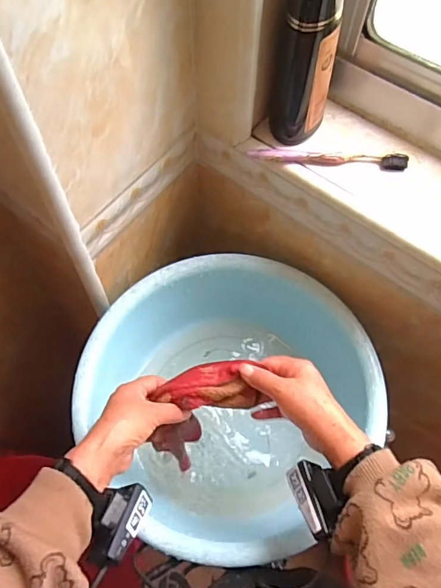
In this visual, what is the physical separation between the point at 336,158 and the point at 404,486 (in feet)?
1.134

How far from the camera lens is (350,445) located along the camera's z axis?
43.5cm

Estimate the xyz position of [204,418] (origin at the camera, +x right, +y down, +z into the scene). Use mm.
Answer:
(-23, 181, 694)

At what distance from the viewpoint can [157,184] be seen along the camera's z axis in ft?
1.978

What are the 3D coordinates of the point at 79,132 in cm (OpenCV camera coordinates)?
(-12.9, -14.9, 43.8)

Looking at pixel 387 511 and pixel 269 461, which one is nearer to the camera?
pixel 387 511

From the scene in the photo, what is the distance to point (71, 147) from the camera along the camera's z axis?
1.446ft

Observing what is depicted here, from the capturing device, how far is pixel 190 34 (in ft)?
1.620

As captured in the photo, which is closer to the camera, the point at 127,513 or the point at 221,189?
the point at 127,513

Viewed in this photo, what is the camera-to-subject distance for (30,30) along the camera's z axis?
0.340 metres

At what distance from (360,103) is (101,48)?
33.4 cm

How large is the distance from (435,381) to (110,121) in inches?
22.03

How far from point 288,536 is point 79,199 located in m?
0.427

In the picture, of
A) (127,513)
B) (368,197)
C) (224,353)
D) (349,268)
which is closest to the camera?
(127,513)

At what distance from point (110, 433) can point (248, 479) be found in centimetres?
29.0

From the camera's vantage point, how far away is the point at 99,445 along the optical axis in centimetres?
43.9

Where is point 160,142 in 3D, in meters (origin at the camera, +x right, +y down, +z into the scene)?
(-0.070, -0.177, 0.557)

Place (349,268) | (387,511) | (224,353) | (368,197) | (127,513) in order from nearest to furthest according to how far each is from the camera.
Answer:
(387,511), (127,513), (368,197), (349,268), (224,353)

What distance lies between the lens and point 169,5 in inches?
17.24

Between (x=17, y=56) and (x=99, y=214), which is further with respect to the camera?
(x=99, y=214)

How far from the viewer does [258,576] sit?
0.517m

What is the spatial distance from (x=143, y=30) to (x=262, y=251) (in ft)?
1.139

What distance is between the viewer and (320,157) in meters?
0.540
